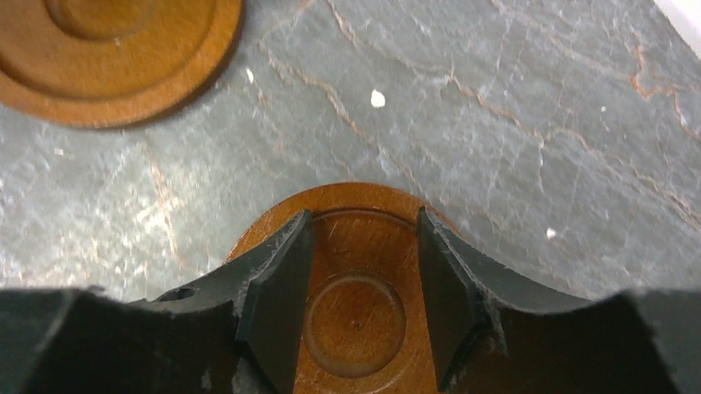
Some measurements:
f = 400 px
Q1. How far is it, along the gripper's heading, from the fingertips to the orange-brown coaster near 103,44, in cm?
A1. ~5.6 centimetres

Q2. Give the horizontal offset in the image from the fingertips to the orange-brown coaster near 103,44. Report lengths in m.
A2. 0.103 metres to the left

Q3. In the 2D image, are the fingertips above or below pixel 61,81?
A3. below

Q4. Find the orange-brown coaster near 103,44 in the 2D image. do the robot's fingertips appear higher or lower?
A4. lower

